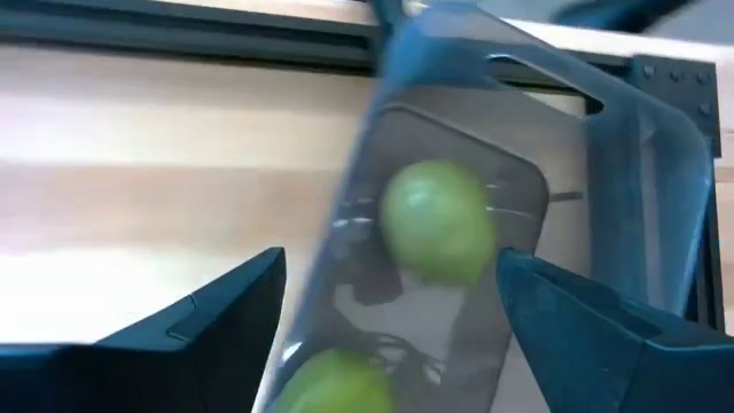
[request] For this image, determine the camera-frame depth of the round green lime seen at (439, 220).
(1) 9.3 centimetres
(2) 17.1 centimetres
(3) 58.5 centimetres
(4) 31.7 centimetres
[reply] (2)
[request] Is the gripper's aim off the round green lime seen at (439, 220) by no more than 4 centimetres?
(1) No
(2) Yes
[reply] (2)
